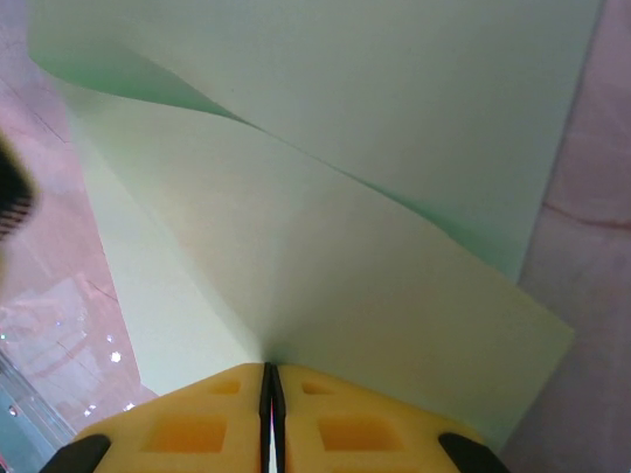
The TCP must translate sideways to align with the paper plane near column 365, row 83, by 1.0 centimetres right.
Looking through the camera, the paper plane near column 365, row 83 is about 5.4 centimetres away.
